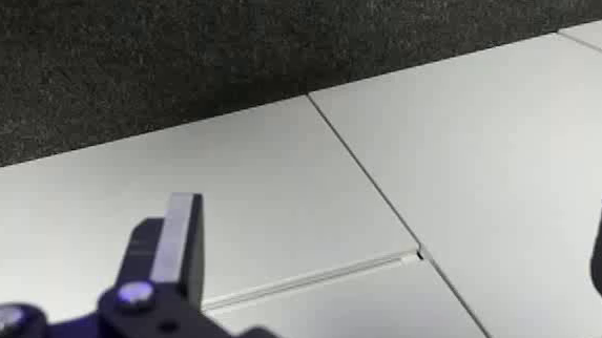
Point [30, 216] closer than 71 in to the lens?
yes

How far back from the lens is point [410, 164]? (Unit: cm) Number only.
104.7

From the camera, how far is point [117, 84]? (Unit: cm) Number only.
143.0

